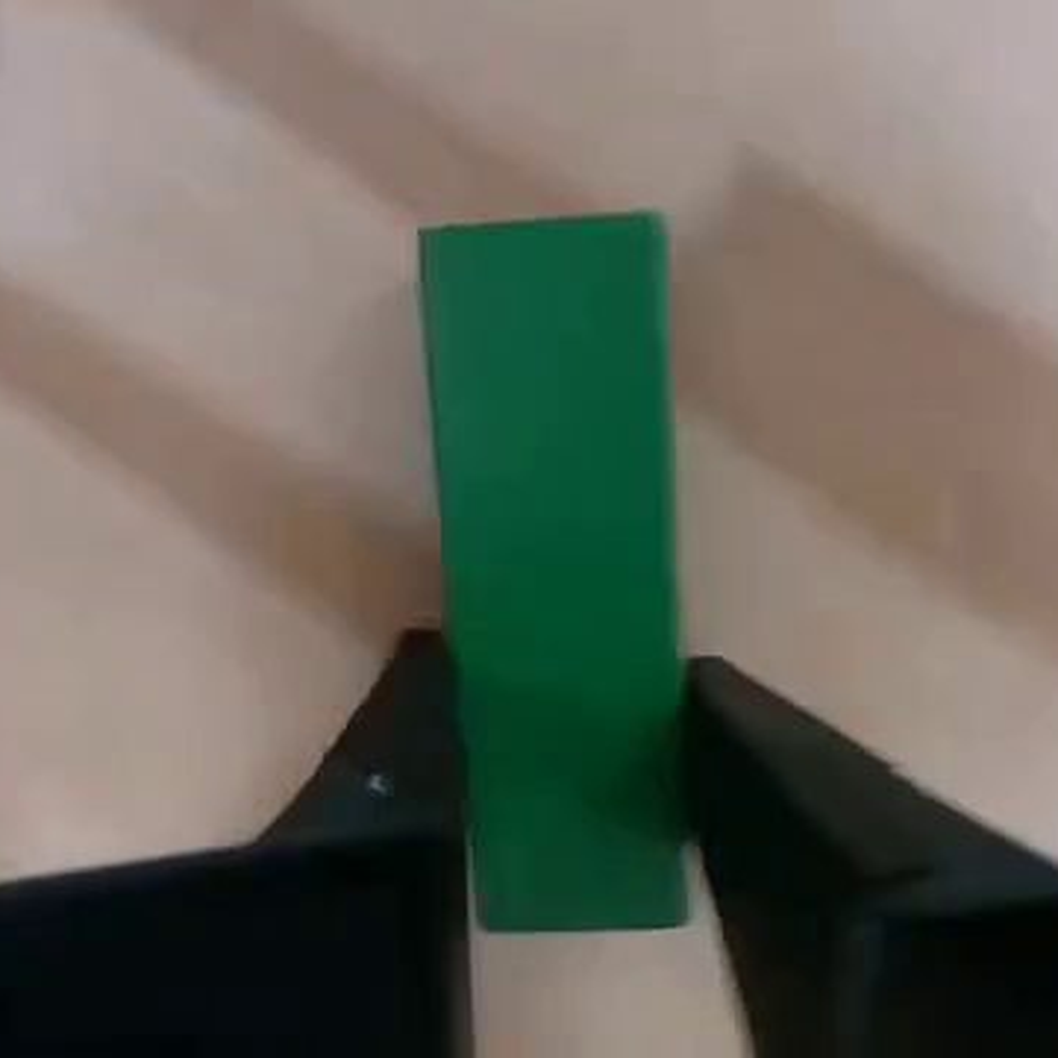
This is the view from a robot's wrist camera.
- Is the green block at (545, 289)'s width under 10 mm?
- No
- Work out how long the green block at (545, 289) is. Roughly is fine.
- I'd put the green block at (545, 289) at 71 mm.
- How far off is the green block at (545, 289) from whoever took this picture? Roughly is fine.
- Roughly 85 mm.
